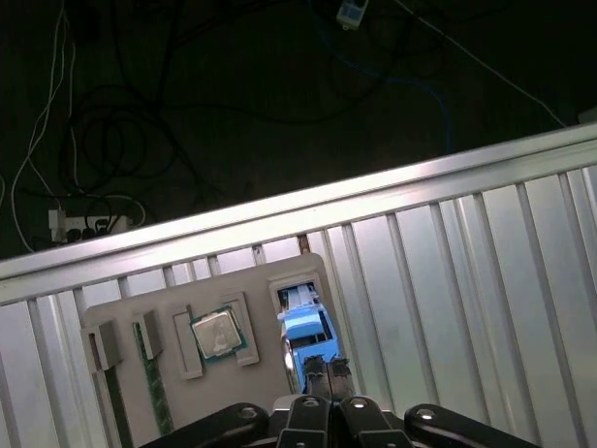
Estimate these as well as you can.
Operator: I'm checking: the point at (298, 95) further than 70 centimetres from the camera? Return a boolean.
Robot: true
Operator: Looking at this photo, what's the depth of the point at (534, 153), in centimeters? Number only.
Robot: 33.7
Operator: The point at (373, 376) vs the point at (318, 340): how much deeper into the scene is the first, in centimeters? Number only.
Robot: 15.6
Operator: What's the distance to the point at (214, 132) from the camera position, in centimeters? Number only.
Robot: 113.1
